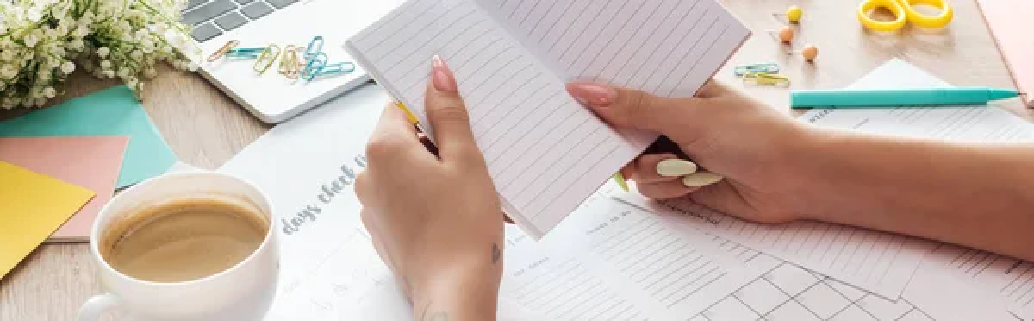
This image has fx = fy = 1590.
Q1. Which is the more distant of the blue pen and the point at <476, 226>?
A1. blue pen

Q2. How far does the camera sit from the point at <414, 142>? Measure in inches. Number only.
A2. 32.4

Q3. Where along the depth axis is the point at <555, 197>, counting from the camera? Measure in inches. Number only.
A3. 32.7

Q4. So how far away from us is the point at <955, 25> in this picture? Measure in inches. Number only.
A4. 41.3

